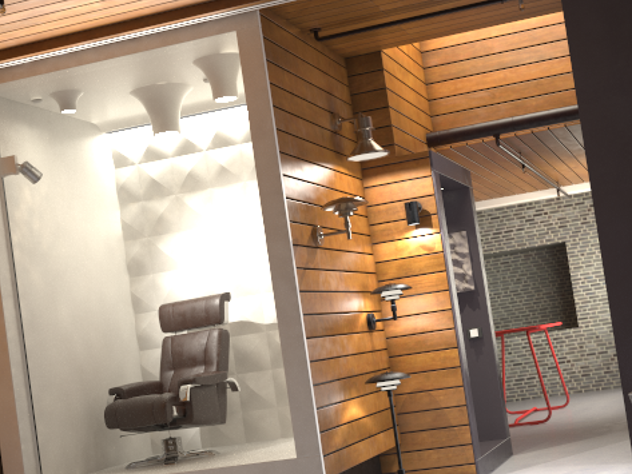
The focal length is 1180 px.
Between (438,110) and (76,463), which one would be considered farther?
(438,110)

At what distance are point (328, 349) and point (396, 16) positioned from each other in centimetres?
217

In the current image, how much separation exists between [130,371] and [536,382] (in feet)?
27.2

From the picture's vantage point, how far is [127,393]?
7929mm

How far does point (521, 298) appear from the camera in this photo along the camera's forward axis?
16675mm

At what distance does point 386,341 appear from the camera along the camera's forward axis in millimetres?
8258

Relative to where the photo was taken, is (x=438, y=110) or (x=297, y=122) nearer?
(x=297, y=122)

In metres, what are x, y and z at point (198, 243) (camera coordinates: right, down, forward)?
(-0.85, 0.05, 8.67)

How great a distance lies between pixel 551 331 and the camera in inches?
615

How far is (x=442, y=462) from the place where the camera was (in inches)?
318

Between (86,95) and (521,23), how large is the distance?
361 centimetres

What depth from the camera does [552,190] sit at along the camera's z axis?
553 inches

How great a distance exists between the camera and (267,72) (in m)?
6.81

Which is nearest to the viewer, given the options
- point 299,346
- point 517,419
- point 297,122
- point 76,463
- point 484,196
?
point 299,346

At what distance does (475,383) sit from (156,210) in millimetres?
2838

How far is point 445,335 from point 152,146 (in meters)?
2.58

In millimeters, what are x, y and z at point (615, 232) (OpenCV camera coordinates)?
(1601, -22, 6251)

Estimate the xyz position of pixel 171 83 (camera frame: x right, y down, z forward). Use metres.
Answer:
(-0.94, -1.00, 7.86)

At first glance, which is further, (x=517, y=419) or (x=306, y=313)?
(x=517, y=419)

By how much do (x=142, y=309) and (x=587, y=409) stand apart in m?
5.87

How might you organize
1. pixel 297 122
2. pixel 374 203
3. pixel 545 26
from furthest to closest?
1. pixel 545 26
2. pixel 374 203
3. pixel 297 122

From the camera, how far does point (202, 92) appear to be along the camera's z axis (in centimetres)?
826

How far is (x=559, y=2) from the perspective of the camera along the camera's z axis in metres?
7.70
